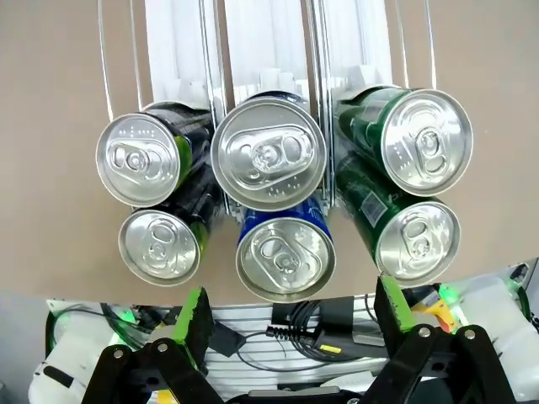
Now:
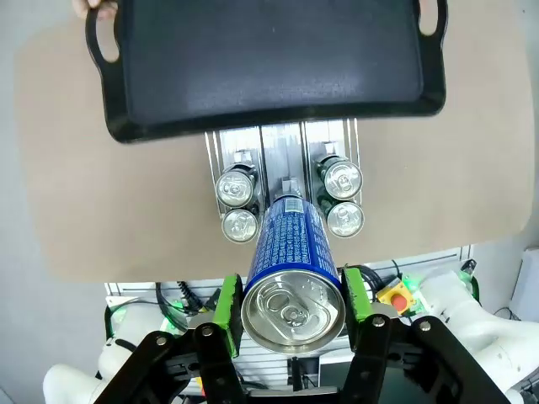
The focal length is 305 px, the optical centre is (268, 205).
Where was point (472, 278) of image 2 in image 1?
[520, 288]
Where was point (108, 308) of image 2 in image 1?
[51, 313]
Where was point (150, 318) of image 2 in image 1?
[93, 334]
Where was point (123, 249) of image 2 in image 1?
[31, 252]
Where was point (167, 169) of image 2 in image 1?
[70, 125]
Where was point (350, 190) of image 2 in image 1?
[442, 171]
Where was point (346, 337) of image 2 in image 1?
[356, 360]
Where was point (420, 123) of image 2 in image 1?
[508, 59]
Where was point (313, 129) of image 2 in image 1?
[332, 41]
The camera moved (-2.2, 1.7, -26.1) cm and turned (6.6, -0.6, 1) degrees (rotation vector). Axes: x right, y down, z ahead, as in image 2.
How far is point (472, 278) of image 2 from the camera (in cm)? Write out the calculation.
In image 1: (520, 288)
Lens distortion: too large to triangulate
Estimated depth ≈ 71.7 cm
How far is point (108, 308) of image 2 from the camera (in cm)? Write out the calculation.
In image 1: (51, 313)
Lens distortion: too large to triangulate
Estimated depth ≈ 78.1 cm
